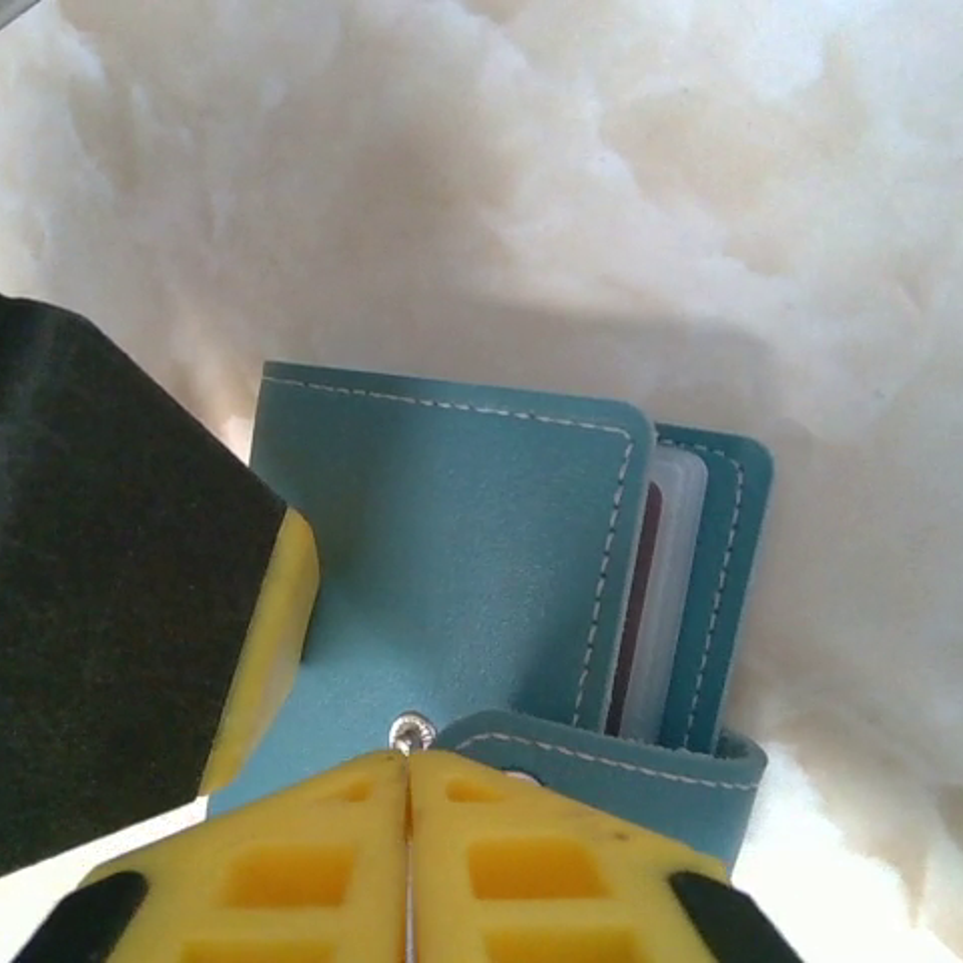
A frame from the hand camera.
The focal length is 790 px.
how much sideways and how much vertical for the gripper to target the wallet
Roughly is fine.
right 13 millimeters, up 19 millimeters
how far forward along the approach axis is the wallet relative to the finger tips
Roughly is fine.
19 millimeters
